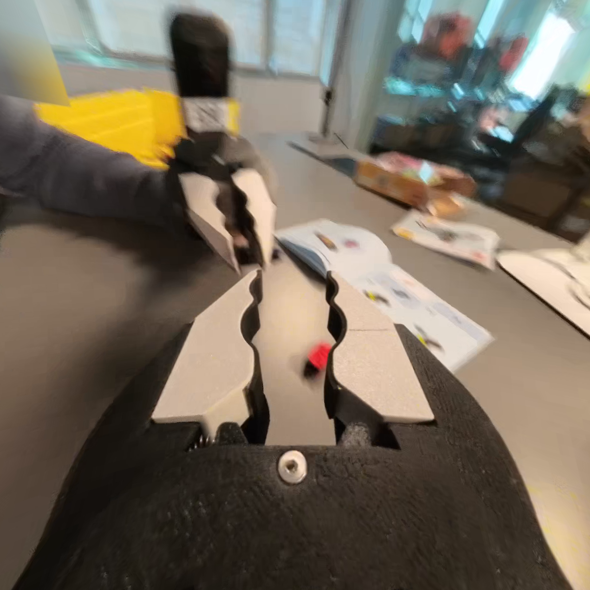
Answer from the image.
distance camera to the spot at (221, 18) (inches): 87.3
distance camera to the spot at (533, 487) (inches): 6.3
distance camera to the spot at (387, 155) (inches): 20.6
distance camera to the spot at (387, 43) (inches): 106.1
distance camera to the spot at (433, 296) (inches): 11.2
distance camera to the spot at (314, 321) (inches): 9.5
